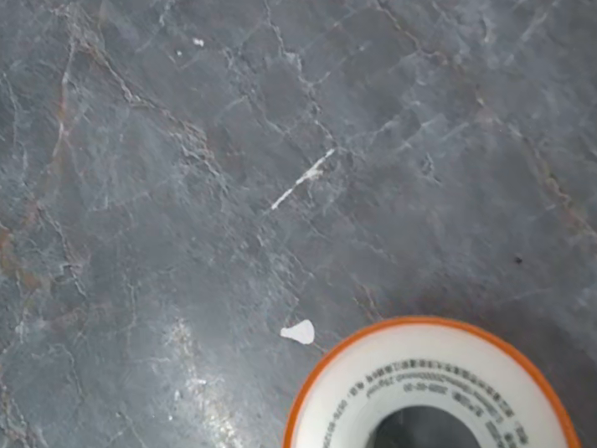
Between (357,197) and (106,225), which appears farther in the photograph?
(106,225)

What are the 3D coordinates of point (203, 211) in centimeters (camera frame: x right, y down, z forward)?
(-3.1, -0.3, 18.5)

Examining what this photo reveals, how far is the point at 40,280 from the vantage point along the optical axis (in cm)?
19.8

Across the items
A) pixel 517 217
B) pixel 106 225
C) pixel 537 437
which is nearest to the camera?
pixel 537 437

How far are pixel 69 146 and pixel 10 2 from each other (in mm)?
62

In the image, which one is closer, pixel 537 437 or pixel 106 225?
pixel 537 437

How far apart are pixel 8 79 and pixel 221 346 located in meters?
0.126

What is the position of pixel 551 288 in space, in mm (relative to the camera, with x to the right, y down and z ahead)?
(70, 17, 151)

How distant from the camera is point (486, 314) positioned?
155mm

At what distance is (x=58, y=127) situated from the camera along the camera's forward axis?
0.678ft

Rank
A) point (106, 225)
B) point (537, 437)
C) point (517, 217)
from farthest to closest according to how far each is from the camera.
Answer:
1. point (106, 225)
2. point (517, 217)
3. point (537, 437)

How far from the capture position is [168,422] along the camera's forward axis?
0.577 ft

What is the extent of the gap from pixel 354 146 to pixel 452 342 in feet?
0.217

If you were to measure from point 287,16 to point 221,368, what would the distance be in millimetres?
107

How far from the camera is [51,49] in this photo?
21.3 centimetres

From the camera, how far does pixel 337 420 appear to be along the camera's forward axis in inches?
5.47

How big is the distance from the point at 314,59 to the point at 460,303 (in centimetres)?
8.4

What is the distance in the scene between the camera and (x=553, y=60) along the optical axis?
0.162 metres

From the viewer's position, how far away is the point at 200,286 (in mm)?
181

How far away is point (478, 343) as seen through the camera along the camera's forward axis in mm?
133

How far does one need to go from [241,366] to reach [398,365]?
5.6cm

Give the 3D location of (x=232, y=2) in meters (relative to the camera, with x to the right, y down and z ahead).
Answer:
(-0.022, -0.068, 0.195)
